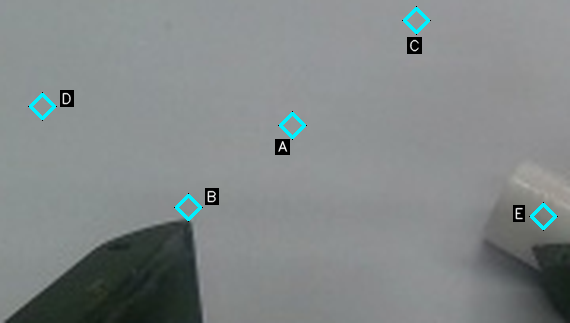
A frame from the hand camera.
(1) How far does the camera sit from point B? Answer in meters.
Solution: 0.202 meters
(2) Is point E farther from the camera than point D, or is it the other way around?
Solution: point D
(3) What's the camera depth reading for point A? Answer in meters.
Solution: 0.226 meters
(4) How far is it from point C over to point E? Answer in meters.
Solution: 0.117 meters
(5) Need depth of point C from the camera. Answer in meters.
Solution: 0.269 meters
